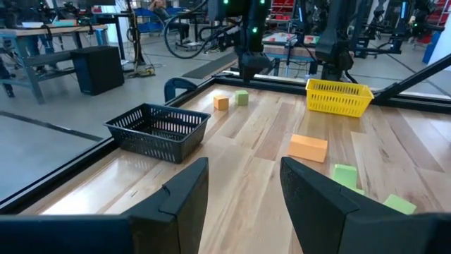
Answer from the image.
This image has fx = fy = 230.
Q: Is the green block at (242,95) a place that the orange block at (307,147) reaches by moving closer to the camera or farther from the camera?
A: farther
Q: Keeping the green block at (242,95) where it is, which way must the yellow-green block at (345,172) be moved to reach it, right or left?
A: left
Q: left or right: which way must the orange block at (307,147) shift to be centred horizontally in the frame?
A: left
Q: Tell me: is the yellow-green block at (345,172) closer to or farther from the camera than the green block at (242,95)?
A: closer
Q: Considering the gripper fingers open to 0.02 meters, is the orange block at (307,147) narrow enough to fit between them?
A: No
